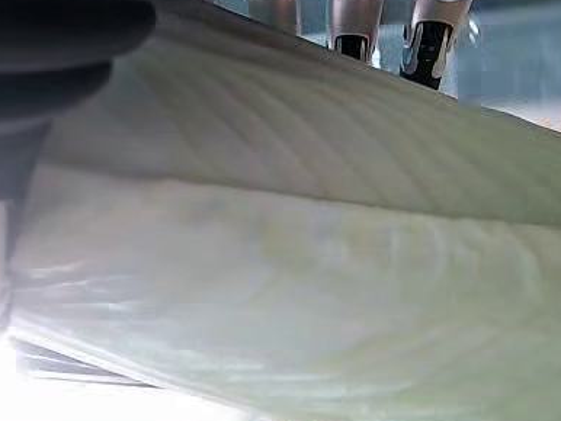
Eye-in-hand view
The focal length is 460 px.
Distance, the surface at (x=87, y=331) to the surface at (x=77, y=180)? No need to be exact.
31 millimeters
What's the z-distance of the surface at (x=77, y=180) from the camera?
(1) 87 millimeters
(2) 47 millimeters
1
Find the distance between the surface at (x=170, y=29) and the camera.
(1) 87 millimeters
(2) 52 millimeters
1
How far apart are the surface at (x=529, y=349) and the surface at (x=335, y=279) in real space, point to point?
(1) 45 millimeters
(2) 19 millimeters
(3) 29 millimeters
1
